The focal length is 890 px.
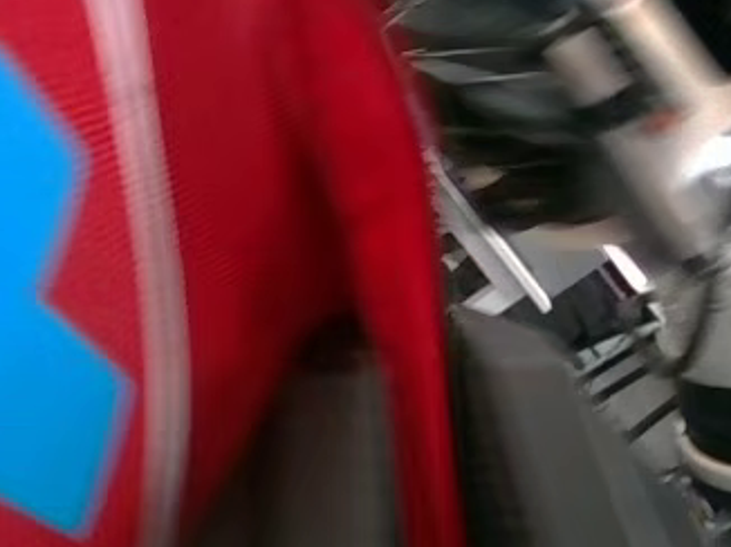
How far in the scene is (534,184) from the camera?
0.816 ft

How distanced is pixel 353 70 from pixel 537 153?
0.16 metres

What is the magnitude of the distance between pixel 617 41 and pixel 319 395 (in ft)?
0.60

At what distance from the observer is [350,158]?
8.6 centimetres

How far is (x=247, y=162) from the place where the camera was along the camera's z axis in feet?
0.28

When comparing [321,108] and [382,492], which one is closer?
[382,492]

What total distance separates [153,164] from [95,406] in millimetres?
22

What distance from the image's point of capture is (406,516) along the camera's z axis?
6.8 cm

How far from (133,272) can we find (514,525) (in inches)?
1.48

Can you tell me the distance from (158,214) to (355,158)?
0.79 inches

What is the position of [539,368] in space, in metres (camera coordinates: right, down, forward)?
(0.014, 0.008, 0.074)

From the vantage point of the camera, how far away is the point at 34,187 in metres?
0.07

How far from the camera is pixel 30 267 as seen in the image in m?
0.07

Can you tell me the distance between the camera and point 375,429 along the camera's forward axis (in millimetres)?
69

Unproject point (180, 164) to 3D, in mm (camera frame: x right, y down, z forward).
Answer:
(-17, -10, 80)

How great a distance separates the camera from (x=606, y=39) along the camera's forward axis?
229 millimetres

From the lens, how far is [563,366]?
2.92 inches

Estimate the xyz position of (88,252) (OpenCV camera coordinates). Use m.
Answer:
(-0.023, -0.002, 0.072)
